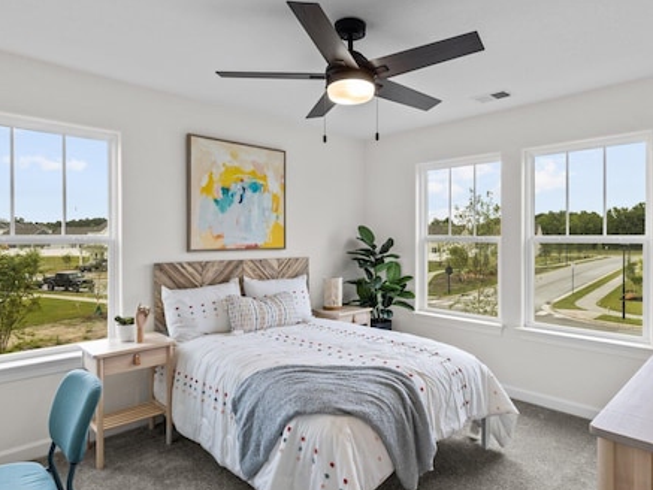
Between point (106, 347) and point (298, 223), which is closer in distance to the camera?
point (106, 347)

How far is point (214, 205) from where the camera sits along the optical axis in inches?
158

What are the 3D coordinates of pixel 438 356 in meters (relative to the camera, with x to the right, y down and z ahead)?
(0.73, 0.72, 2.82)

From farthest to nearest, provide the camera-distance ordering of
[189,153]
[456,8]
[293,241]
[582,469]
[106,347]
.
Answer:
[293,241], [189,153], [106,347], [582,469], [456,8]

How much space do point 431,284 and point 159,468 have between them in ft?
9.99

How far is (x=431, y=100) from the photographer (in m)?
2.68

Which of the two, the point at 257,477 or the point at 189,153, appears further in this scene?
the point at 189,153

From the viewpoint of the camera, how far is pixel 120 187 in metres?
3.54

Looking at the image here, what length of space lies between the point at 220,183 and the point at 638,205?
3.47 metres

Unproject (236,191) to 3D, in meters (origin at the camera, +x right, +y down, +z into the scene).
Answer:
(-0.81, -0.49, 4.16)

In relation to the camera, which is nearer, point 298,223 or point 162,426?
point 162,426

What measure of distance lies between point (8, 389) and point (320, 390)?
216 centimetres

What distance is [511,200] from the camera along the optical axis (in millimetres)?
3931

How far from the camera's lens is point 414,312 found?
4802 mm

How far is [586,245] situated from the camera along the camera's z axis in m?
3.53

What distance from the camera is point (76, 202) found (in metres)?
3.42

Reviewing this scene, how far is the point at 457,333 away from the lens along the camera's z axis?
437 cm

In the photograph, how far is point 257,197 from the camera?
430 cm

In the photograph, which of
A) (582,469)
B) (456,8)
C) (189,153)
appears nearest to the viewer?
(456,8)

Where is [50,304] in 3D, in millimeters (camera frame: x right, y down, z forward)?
(-1941, 413, 3352)

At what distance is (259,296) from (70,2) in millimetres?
2500

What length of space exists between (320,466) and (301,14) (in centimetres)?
193

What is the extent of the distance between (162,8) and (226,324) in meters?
2.33
